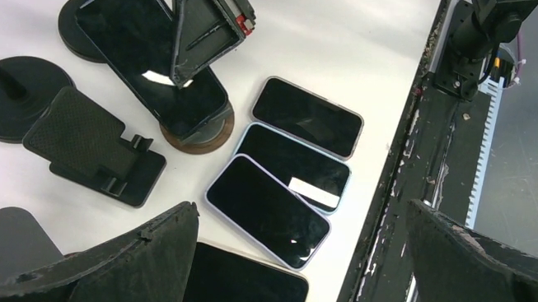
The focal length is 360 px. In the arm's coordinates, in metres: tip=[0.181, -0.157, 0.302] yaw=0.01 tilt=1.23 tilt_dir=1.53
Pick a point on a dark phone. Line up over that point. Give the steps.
Dark phone: pixel (241, 291)
Where the gripper would land: (264, 262)
Gap right in the image ≈ -0.024 m
Gap up in the image ≈ -0.033 m
Image right, in the arm's axes = (cos(yaw), sin(yaw)) = (cos(0.01), sin(0.01)) = (1.000, 0.010)
Image up, in the arm's axes = (-sin(yaw), cos(yaw)) = (-0.010, 1.000)
Move = gap right × image right + gap up × image up = -0.024 × (1.000, 0.010) + (-0.033) × (-0.010, 1.000) = (-0.024, -0.033) m
Goal = tip + move = (0.181, -0.157) + (-0.024, -0.033) = (0.157, -0.190) m
Length of the move = √((-0.024)² + (-0.033)²) = 0.041 m
Already lined up (within 0.02 m)? 0.041 ≥ 0.02, so no
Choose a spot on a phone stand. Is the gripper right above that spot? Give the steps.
Phone stand: pixel (113, 165)
Where the gripper would land: (264, 262)
Gap right in the image ≈ -0.160 m
Gap up in the image ≈ 0.090 m
Image right, in the arm's axes = (cos(yaw), sin(yaw)) = (cos(0.01), sin(0.01)) = (1.000, 0.010)
Image up, in the arm's axes = (-sin(yaw), cos(yaw)) = (-0.010, 1.000)
Move = gap right × image right + gap up × image up = -0.160 × (1.000, 0.010) + 0.090 × (-0.010, 1.000) = (-0.161, 0.088) m
Goal = tip + move = (0.181, -0.157) + (-0.161, 0.088) = (0.020, -0.069) m
Length of the move = √((-0.161)² + 0.088²) = 0.183 m
Lined up (within 0.02 m)? 0.183 ≥ 0.02, so no
